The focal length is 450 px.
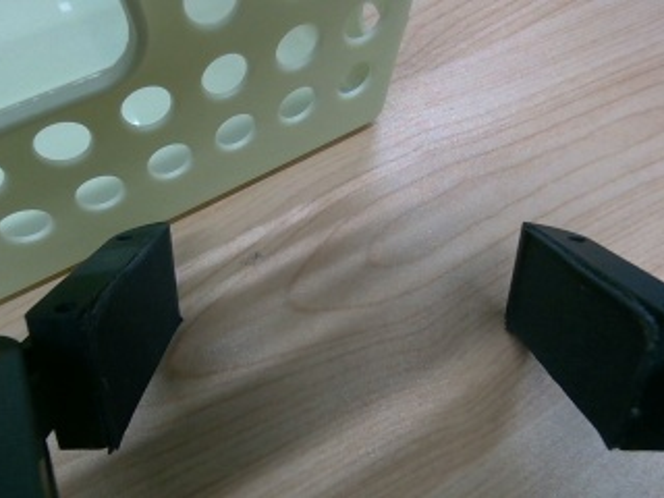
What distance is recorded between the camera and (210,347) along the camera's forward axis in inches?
3.90

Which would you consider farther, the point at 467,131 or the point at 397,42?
the point at 467,131

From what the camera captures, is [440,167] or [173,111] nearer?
[173,111]

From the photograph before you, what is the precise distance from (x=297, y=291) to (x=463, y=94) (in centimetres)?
7.9

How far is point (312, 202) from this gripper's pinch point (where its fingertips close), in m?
0.022

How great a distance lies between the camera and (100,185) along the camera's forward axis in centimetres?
9.8

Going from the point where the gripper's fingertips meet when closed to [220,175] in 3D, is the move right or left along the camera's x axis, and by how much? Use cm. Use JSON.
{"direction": "left", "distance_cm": 3.1}

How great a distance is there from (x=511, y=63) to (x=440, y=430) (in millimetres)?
112

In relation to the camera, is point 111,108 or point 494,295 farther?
point 494,295

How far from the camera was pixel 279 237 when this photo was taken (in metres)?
0.112

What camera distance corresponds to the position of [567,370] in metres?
0.078

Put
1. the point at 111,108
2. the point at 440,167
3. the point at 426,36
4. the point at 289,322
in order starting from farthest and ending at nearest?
the point at 426,36
the point at 440,167
the point at 289,322
the point at 111,108

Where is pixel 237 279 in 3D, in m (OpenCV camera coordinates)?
(-0.023, 0.007, 0.106)

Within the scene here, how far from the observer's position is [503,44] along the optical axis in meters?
0.146

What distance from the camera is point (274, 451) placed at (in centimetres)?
9.0

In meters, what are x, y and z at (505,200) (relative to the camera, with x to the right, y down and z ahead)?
(0.045, -0.013, 0.120)

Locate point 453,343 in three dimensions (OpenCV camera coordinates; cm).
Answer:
(2.7, 2.1, 10.2)

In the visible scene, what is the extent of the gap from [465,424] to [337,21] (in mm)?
88

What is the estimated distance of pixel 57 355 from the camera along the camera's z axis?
0.059 m

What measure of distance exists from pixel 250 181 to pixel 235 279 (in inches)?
1.12

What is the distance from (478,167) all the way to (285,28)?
0.064 m

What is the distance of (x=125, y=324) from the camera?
68 mm

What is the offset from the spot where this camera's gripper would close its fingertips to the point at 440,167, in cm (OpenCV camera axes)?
(2.6, -3.0, 1.0)

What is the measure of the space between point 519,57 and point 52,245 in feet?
0.469

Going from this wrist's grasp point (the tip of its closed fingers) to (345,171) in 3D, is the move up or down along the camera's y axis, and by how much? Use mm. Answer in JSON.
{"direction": "up", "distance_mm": 28}

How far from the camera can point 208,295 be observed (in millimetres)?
105

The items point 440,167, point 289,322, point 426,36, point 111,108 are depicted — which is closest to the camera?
point 111,108
